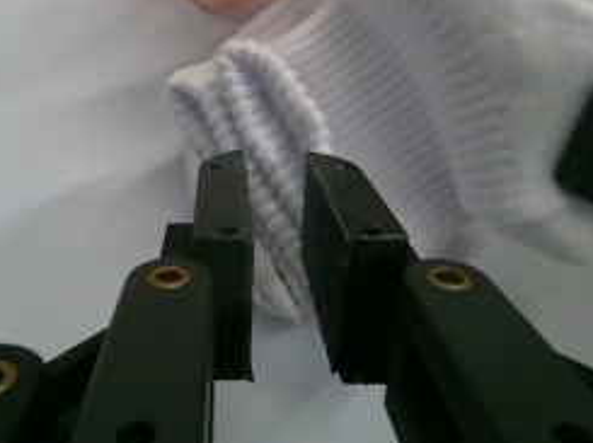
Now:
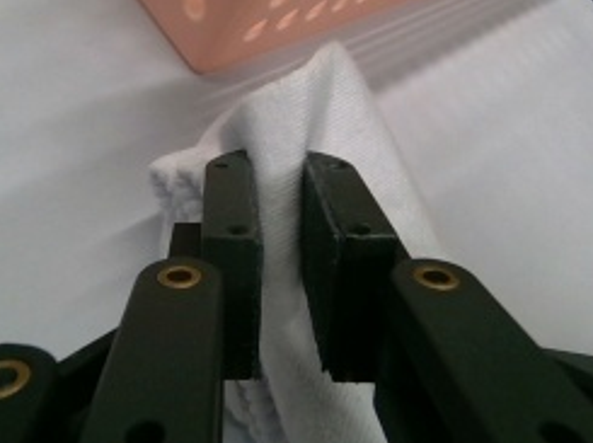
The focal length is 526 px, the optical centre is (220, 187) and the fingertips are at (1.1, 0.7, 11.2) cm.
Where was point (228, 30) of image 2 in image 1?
out of view
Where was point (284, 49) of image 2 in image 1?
out of view
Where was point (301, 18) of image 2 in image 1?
out of view
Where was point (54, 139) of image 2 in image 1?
[69, 76]
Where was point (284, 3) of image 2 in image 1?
out of view
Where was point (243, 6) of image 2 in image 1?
out of view
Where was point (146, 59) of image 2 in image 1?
[155, 0]
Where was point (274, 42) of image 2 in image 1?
out of view
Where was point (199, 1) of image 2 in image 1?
out of view
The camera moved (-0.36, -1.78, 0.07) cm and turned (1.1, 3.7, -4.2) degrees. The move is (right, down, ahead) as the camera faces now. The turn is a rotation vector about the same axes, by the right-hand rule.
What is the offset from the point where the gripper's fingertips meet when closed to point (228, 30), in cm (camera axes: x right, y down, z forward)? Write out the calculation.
In image 1: out of view, so can't triangulate
Estimated depth ≈ 15.1 cm
Right of the camera = (x − centre x) × depth ÷ focal length = (228 − 220) × 15.1 ÷ 526 = 0.2 cm
Down from the camera = (y − centre y) × depth ÷ focal length = (30 − 187) × 15.1 ÷ 526 = -4.5 cm
Offset = (right, down, depth) − fingertips = (0.2, -4.5, 15.1) − (1.1, 0.7, 11.2) = (-0.9, -5.2, 3.9) cm
Between the fingers? no
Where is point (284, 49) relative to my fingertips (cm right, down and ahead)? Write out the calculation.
In image 1: out of view, so can't triangulate
Estimated depth ≈ 19.6 cm
Right of the camera = (x − centre x) × depth ÷ focal length = (284 − 220) × 19.6 ÷ 526 = 2.4 cm
Down from the camera = (y − centre y) × depth ÷ focal length = (49 − 187) × 19.6 ÷ 526 = -5.1 cm
Offset = (right, down, depth) − fingertips = (2.4, -5.1, 19.6) − (1.1, 0.7, 11.2) = (1.3, -5.8, 8.4) cm
Between the fingers? no
